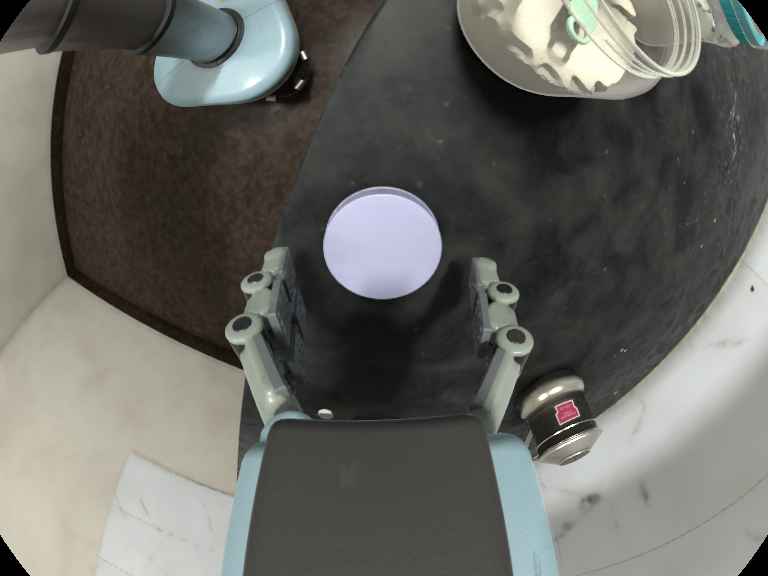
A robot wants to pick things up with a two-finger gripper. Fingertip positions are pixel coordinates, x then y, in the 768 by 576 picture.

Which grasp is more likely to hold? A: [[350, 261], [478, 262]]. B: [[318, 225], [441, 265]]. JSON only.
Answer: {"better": "B", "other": "finger_hits_object"}

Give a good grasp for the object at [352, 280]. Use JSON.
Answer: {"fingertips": [[314, 244], [449, 243]]}

